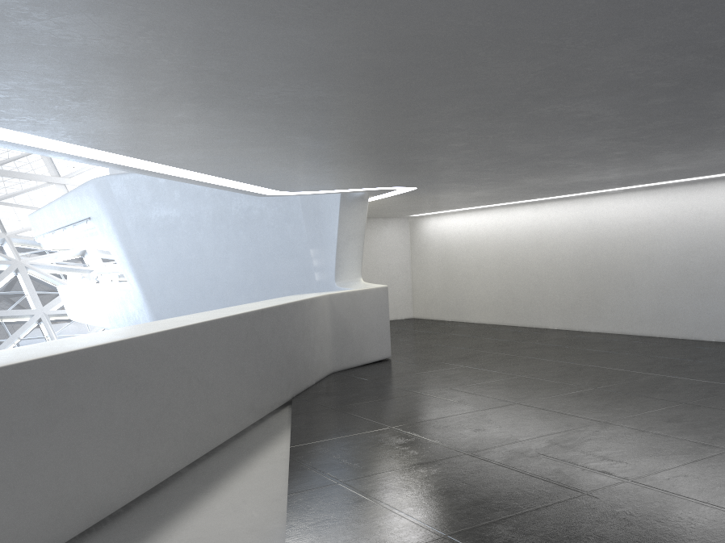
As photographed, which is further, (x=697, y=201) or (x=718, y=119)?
(x=697, y=201)

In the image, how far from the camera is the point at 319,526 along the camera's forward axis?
6442 mm

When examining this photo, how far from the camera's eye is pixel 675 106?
26.6 feet

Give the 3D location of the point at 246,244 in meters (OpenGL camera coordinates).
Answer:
(-3.57, 0.82, -22.12)

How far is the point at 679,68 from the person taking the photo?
6409mm

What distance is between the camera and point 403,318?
27195mm

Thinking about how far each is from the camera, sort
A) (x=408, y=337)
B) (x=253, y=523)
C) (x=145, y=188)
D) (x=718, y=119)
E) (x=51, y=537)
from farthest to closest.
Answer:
1. (x=145, y=188)
2. (x=408, y=337)
3. (x=718, y=119)
4. (x=253, y=523)
5. (x=51, y=537)

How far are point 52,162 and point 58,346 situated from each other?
50344 millimetres

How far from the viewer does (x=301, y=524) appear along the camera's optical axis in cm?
652

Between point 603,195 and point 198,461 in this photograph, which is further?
point 603,195

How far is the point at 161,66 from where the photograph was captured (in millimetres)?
5205

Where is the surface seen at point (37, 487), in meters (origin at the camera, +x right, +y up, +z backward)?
(-2.74, -1.83, -6.10)

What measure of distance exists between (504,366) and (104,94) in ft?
35.5

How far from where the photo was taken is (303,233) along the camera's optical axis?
20.9 meters

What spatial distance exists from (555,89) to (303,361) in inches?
309

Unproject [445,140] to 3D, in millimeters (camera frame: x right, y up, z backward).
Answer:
(1098, 1735, -9475)

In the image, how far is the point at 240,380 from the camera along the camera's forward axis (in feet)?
34.0

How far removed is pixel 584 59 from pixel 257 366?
23.0 feet

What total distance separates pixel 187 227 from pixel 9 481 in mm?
18245

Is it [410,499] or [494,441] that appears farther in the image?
[494,441]

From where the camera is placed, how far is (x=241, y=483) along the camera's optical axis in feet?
26.7

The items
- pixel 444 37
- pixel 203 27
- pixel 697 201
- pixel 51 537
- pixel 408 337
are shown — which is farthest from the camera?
pixel 408 337

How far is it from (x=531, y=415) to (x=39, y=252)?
4830 cm
